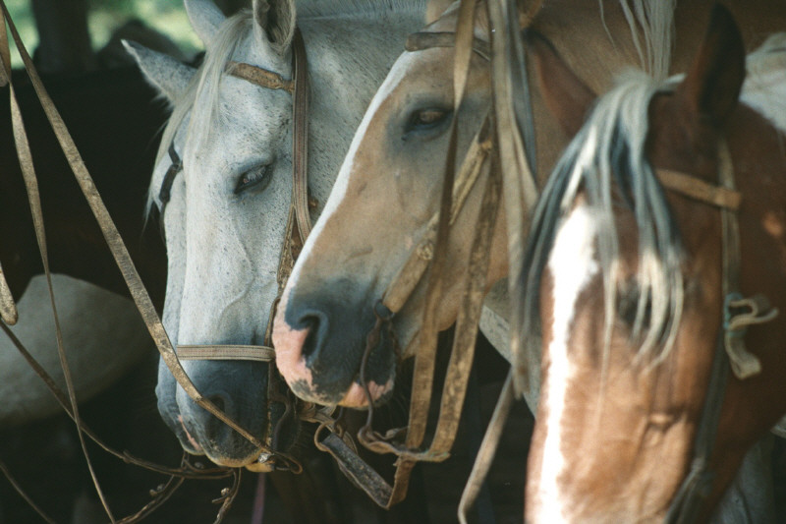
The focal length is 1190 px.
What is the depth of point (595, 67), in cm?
125.3
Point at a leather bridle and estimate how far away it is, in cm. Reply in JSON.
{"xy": [288, 242], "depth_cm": 149.1}
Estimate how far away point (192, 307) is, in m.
1.508
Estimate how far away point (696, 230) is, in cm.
88.6
